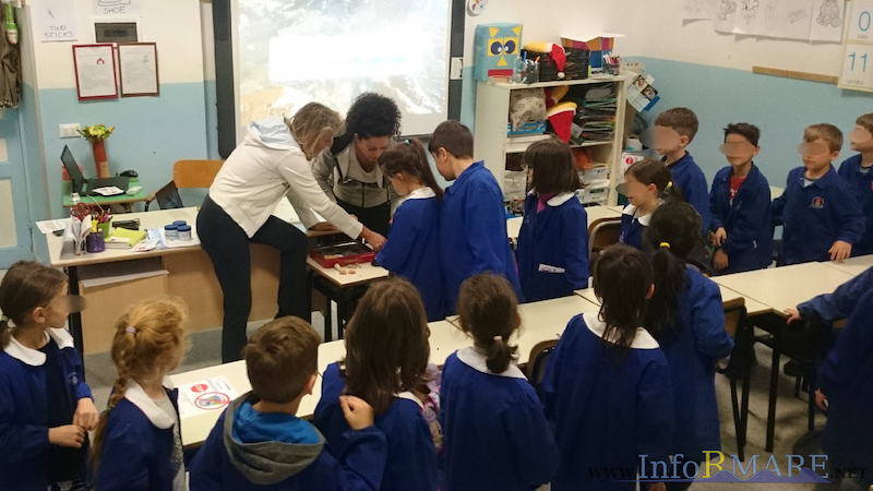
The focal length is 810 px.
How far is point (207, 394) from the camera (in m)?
2.51
